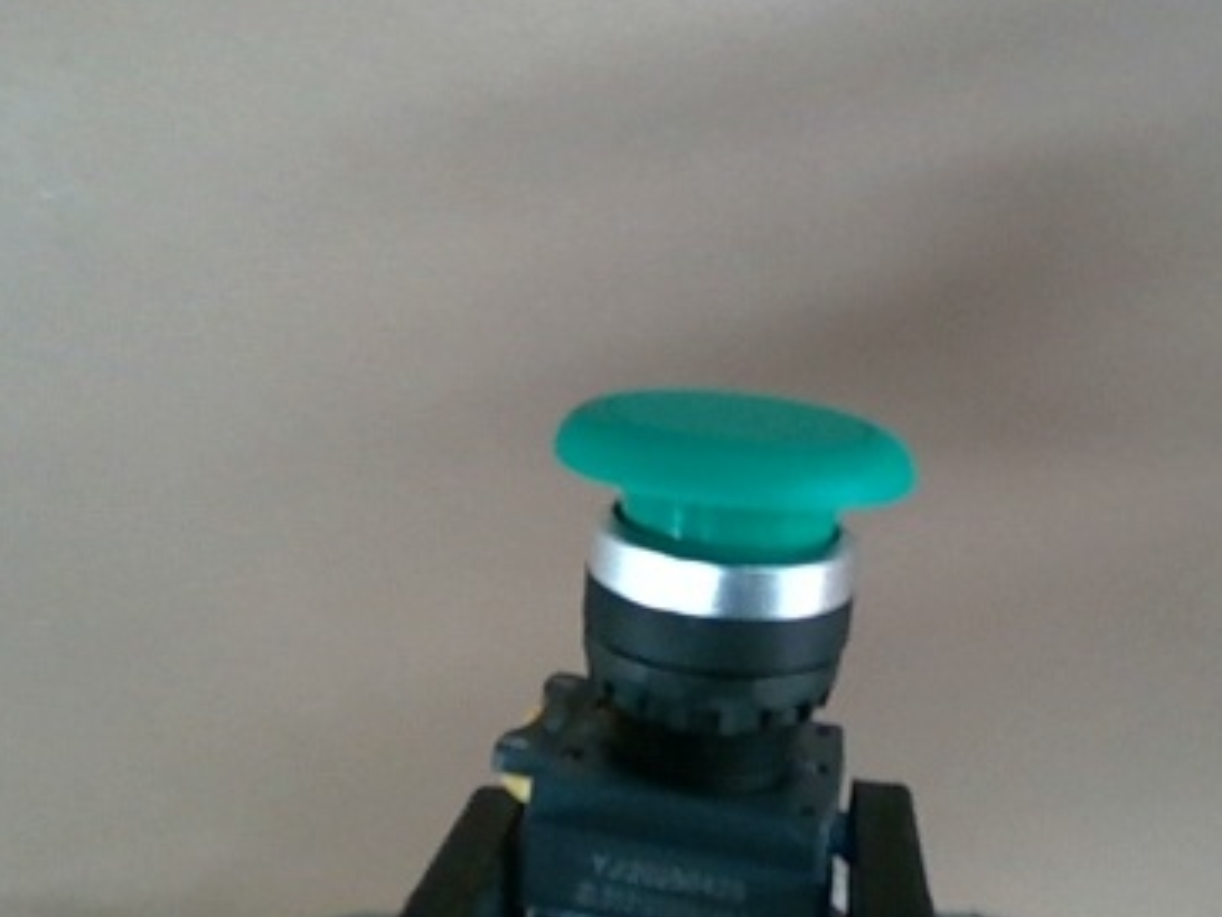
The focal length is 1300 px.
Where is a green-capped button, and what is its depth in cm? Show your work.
Position in the image: (740, 478)
Edges: (560, 463), (905, 492)
Apparent span = √((905 − 560)² + (492 − 463)²) = 346 px
Physical span ≈ 3.8 cm
Distance = focal length × physical span ÷ apparent span = 1300 × 3.8 ÷ 346 = 14.3 cm
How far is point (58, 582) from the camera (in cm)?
46.9
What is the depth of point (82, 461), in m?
0.45
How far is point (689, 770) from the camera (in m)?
0.14
